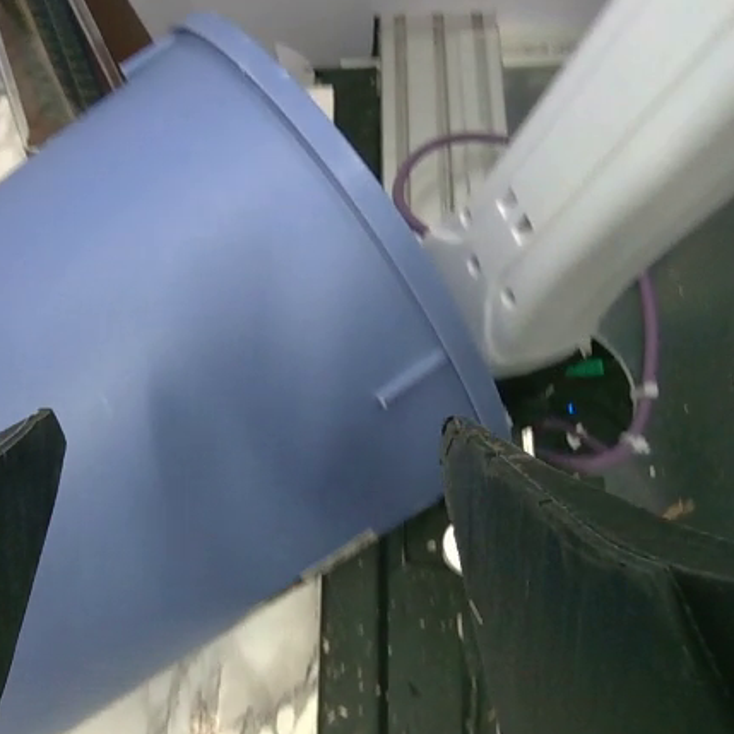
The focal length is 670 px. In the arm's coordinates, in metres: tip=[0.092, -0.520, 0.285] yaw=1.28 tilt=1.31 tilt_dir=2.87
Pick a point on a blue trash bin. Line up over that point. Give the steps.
Blue trash bin: pixel (194, 278)
Where the gripper would land: (276, 505)
Offset right in the image ≈ -0.021 m
Offset up in the image ≈ 0.059 m
Image right, in the arm's axes = (cos(yaw), sin(yaw)) = (cos(1.28), sin(1.28)) = (0.287, 0.958)
Image up, in the arm's axes = (-sin(yaw), cos(yaw)) = (-0.958, 0.287)
Move = offset right · image right + offset up · image up = -0.021 · (0.287, 0.958) + 0.059 · (-0.958, 0.287) = (-0.063, -0.003) m
Target = tip + move = (0.092, -0.520) + (-0.063, -0.003) = (0.029, -0.523) m
Distance to move = √((-0.063)² + (-0.003)²) = 0.063 m
Lined up already (within 0.02 m)? 0.063 ≥ 0.02, so no
